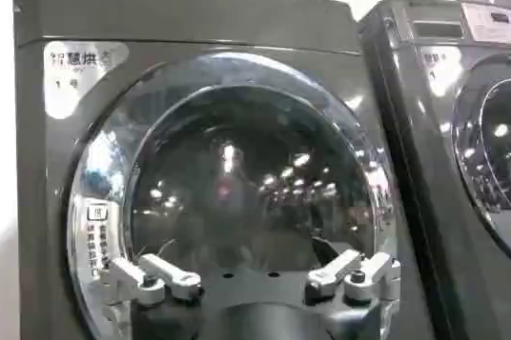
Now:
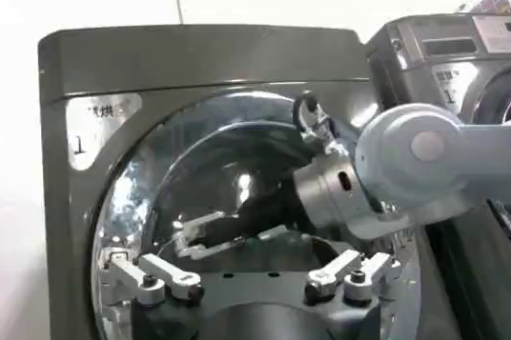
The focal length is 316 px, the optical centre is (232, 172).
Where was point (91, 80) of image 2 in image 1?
[73, 24]
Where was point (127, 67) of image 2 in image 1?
[112, 14]
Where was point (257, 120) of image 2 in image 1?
[246, 83]
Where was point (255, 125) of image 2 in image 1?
[243, 87]
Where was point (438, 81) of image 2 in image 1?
[425, 63]
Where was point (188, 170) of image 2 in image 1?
[173, 128]
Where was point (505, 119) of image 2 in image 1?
[484, 106]
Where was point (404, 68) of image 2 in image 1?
[393, 46]
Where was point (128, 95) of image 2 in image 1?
[113, 44]
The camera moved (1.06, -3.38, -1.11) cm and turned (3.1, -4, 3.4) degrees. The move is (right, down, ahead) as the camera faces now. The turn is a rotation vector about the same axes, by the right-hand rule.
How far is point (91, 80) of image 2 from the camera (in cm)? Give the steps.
Same point in image 1: (73, 24)
Lens distortion: small
Without the rotation = (73, 24) rotated by (-3.1, 4, -3.4) degrees = (95, 57)
Disparity in y = 57 − 80 = -23 px
Pixels from centre = 57 − 172 = -115 px
Depth = (focal length × move down − pixels from centre × move ahead) / disparity = (316 × (-3.38) − (-115) × (-1.11)) / (-23) = (-1068.08 − 127.65) / (-23) = -1195.73 / (-23) = 52.0 cm
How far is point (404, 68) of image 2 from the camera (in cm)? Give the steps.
Same point in image 1: (393, 46)
Lens distortion: small
Without the rotation = (393, 46) rotated by (-3.1, 4, -3.4) degrees = (411, 51)
Disparity in y = 51 − 68 = -17 px
Pixels from centre = 51 − 172 = -121 px
Depth = (focal length × move down − pixels from centre × move ahead) / disparity = (316 × (-3.38) − (-121) × (-1.11)) / (-17) = (-1068.08 − 134.31) / (-17) = -1202.39 / (-17) = 70.7 cm
